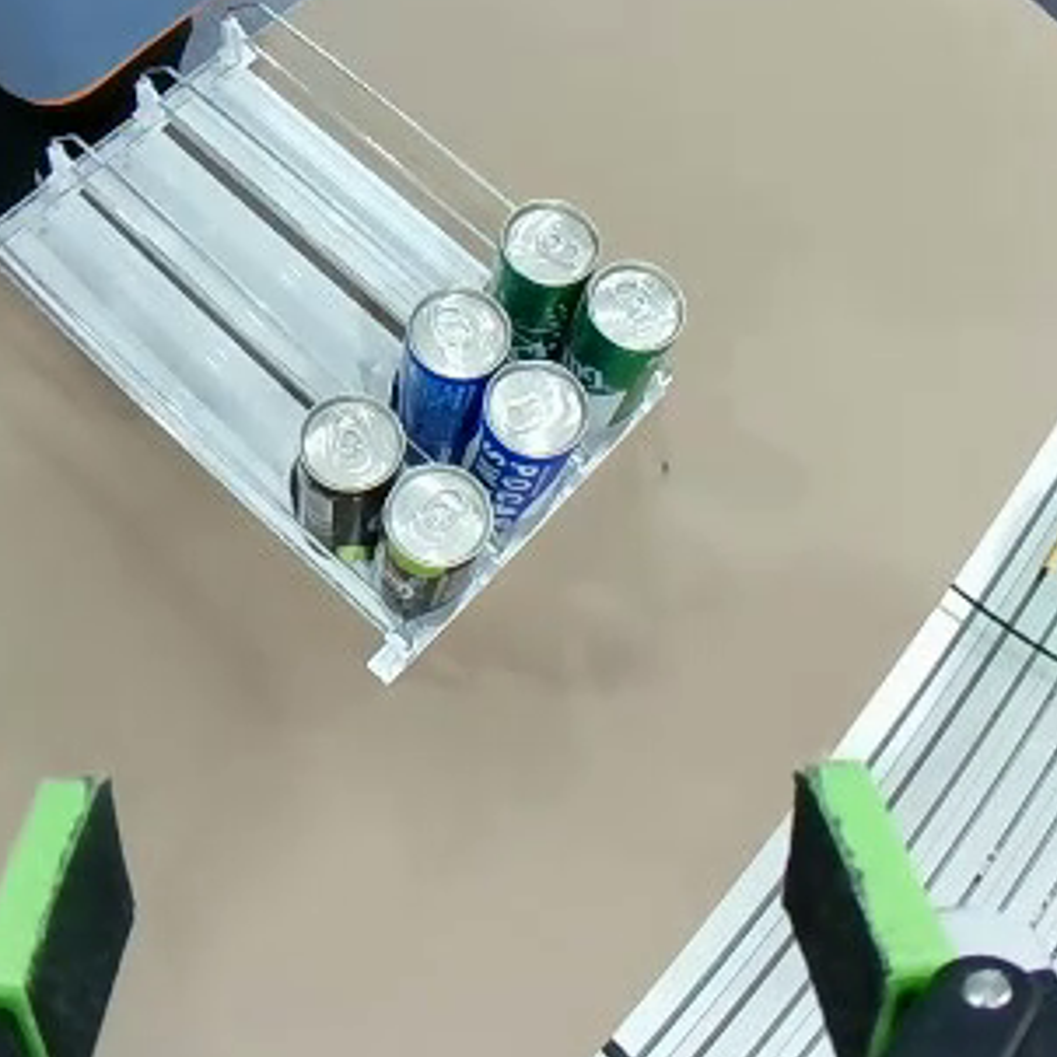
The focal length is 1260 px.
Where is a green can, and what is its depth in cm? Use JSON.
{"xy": [551, 243], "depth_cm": 64.2}
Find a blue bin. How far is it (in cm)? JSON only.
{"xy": [29, 5], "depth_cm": 49.4}
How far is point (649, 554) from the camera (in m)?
0.731
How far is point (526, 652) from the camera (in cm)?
69.9
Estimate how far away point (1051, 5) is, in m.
2.274
